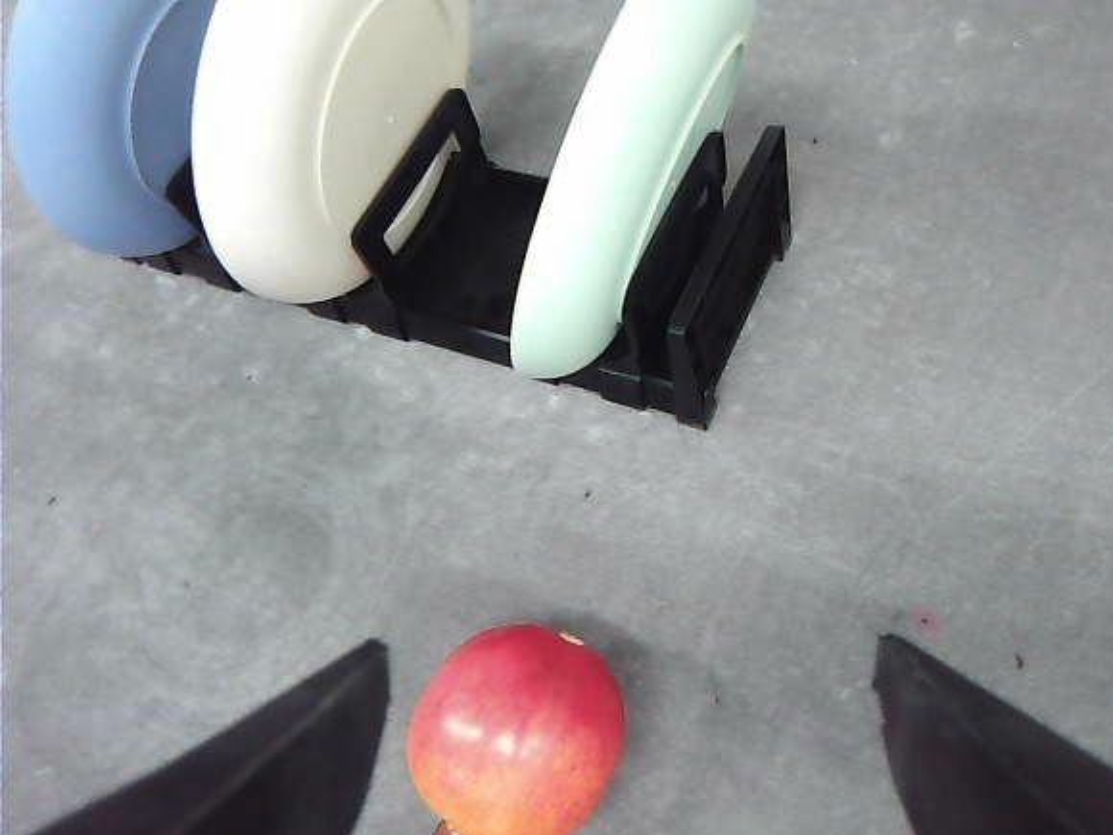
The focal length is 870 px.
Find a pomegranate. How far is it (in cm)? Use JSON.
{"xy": [513, 739], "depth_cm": 29.7}
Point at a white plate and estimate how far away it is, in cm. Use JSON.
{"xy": [317, 91], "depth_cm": 35.1}
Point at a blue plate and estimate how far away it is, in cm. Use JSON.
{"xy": [100, 85], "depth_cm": 38.9}
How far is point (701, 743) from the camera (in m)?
0.352
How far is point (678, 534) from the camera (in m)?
0.396
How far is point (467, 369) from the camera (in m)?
0.462
